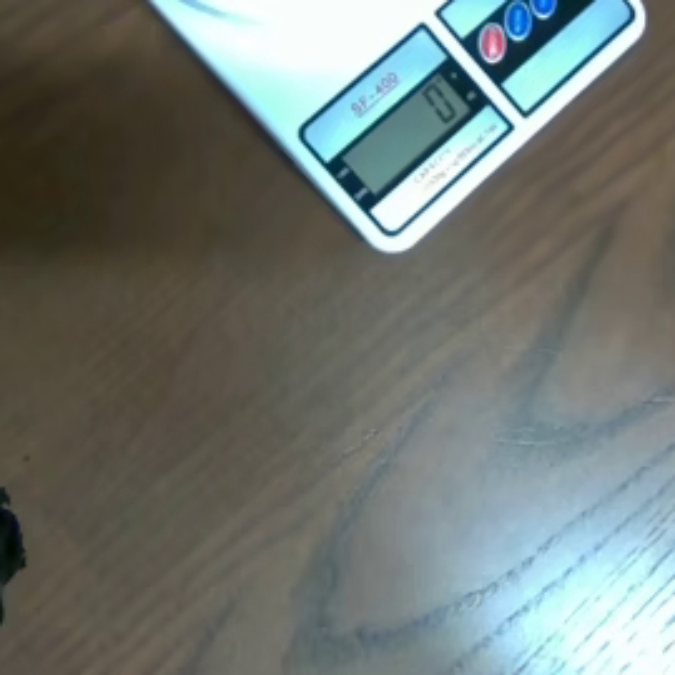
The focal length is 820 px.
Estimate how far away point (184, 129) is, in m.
0.329
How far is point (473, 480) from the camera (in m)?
0.318
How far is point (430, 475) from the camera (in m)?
0.317
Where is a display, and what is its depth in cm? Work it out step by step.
Position in the image: (427, 114)
Endpoints: (357, 177), (455, 91)
Size in the image = sqrt((455 - 357)^2 + (177 - 91)^2) = 130 px
Physical size ≈ 5.2 cm
Distance from the camera = focal length * physical size / size in the image = 820 * 5.2 / 130 = 32.8 cm
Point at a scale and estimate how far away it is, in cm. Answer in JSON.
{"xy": [405, 36], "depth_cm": 32.0}
